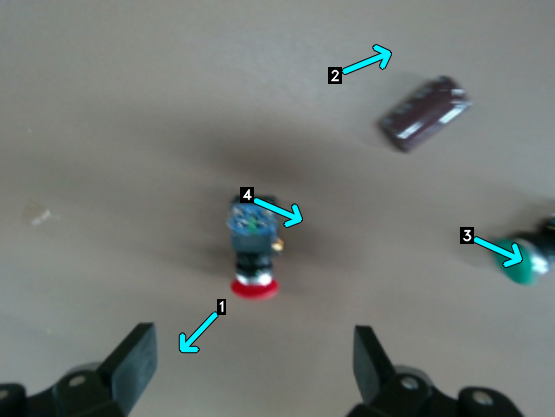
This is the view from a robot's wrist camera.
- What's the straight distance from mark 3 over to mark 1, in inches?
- Just about 11.9 inches.
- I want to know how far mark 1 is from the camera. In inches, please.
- 12.6 inches.
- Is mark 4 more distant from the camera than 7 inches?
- Yes.
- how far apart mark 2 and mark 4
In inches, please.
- Estimated: 5.5 inches.
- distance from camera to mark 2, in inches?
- About 9.4 inches.
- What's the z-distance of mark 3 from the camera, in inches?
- Depth: 10.2 inches.
